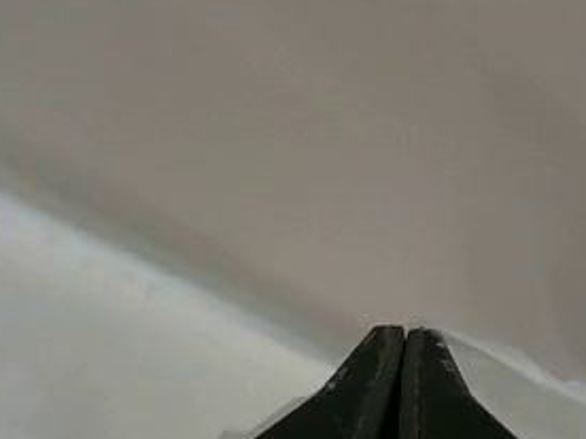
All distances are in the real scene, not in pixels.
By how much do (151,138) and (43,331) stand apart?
134 mm

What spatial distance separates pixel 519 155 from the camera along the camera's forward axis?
546 millimetres

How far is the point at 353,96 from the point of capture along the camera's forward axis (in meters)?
0.510

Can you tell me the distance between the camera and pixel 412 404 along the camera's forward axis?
0.334 ft

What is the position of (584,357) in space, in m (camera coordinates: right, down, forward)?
(0.278, 0.132, 0.755)

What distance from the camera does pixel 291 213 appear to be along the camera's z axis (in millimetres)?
597

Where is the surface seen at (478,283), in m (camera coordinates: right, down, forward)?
(0.152, 0.052, 0.661)

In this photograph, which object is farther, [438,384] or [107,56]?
[107,56]

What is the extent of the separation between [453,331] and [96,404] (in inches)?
12.73

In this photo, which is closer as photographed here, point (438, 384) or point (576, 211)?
point (438, 384)

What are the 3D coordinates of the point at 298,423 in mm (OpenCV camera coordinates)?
(1, 24, 98)

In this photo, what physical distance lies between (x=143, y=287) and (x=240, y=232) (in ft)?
0.255

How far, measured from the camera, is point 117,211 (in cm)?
59.3

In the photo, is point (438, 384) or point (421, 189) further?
point (421, 189)

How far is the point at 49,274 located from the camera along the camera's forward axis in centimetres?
54.7

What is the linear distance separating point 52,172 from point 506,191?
11.97 inches

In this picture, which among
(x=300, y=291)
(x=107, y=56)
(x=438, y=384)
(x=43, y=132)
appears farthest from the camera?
(x=300, y=291)

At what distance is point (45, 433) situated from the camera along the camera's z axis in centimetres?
48.9

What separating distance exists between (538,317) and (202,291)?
28.9cm

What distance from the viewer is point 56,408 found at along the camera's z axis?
0.501 m

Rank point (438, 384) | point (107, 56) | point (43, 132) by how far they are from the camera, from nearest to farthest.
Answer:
point (438, 384) → point (107, 56) → point (43, 132)

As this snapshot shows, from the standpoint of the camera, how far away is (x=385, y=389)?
0.110 metres

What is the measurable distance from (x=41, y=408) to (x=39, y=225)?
0.407ft
